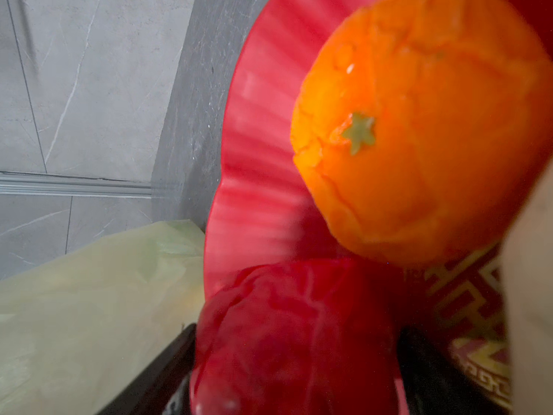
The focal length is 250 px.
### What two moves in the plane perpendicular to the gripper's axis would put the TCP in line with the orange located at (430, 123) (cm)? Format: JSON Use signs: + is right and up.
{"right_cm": 2.5, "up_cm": 7.7}

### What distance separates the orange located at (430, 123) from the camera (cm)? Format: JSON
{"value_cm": 4.7}

